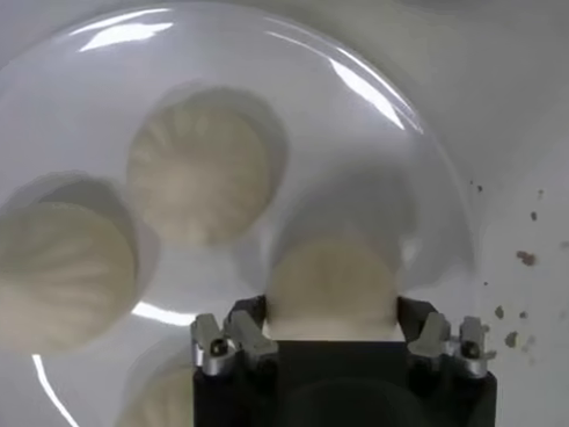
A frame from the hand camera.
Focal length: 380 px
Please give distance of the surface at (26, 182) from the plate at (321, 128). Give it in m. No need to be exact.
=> Approximately 0.17 m.
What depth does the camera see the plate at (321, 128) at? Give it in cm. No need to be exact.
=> Approximately 24 cm.
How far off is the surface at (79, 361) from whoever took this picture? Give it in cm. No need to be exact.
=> Approximately 23 cm.
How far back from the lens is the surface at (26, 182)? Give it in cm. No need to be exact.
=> Approximately 23 cm.
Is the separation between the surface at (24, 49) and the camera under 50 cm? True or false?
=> True.
